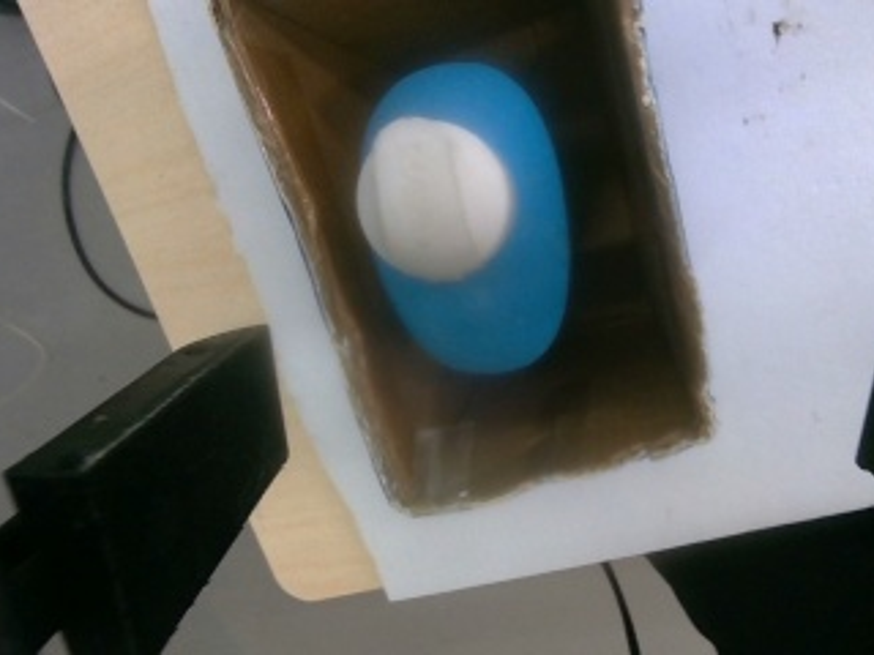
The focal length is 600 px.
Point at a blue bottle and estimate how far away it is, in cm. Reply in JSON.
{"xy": [514, 290], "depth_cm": 14.8}
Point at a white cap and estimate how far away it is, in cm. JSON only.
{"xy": [435, 200], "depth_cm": 11.7}
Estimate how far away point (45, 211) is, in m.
1.073
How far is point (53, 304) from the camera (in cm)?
111.7
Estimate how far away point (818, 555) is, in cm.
44.1
